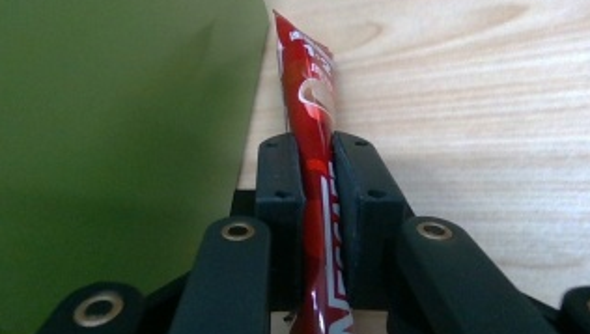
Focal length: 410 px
Which one's nearer, point (170, 60) or the green box located at (53, 114)?
green box located at (53, 114)
Camera-wise, point (424, 213) or point (409, 320), which is closer?
point (409, 320)
Point (68, 144) is how far from the camera? (Unit: m) Digits only.
0.072
How far apart are point (424, 213) and the green box located at (53, 114) in real space, point to point? (Unit: m) Digits only.
0.099
What's nearer the camera in this picture, point (211, 275) or point (503, 41)?
point (211, 275)
What's the range from the camera to point (295, 118)? (Unit: m) Digits only.
0.111
How far from point (503, 41) is point (409, 320)? (Unit: m) Digits only.
0.117
